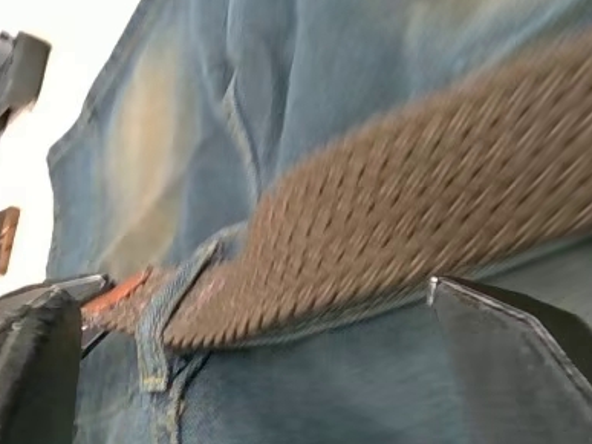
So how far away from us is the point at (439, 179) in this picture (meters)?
About 0.121m

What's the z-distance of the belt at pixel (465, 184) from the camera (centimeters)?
About 11.7cm

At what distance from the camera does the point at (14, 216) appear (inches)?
About 22.8in

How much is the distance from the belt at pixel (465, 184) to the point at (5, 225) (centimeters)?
About 56.8cm

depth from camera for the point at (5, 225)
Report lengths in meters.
About 0.581m

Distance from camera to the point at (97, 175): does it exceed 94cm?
No

